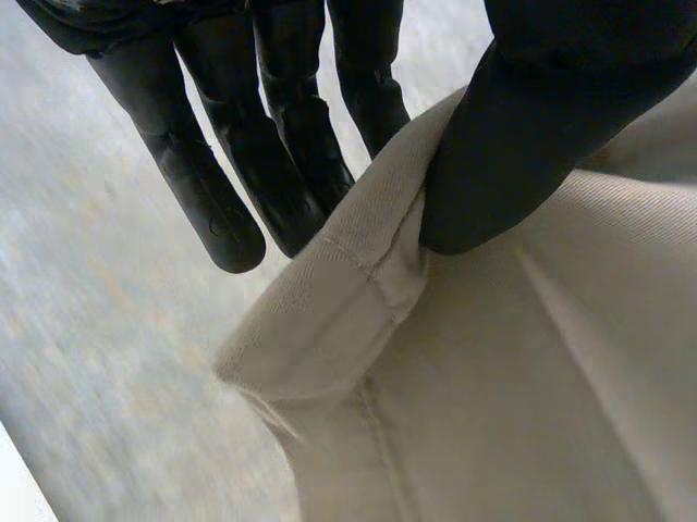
Q1. what is distance of the point at (121, 193) to the camera
A1. 71.0 cm.

Q2. what is distance of the point at (159, 314) to the camera
A2. 68.2 cm.

Q3. what is distance of the point at (15, 339) to the camera
A3. 64.4 cm.

Q4. what is distance of the grey floor at (99, 360) to the camera
A4. 65.6 cm.

Q5. what is distance of the point at (115, 489) to the camera
A5. 62.6 cm.

Q6. what is distance of the point at (188, 283) to the camera
A6. 69.9 cm.

Q7. Distance of the point at (111, 103) from the lens?
A7. 73.6 cm.

Q8. Looking at this photo, what's the depth of the point at (143, 455)?
A8. 64.0 cm.

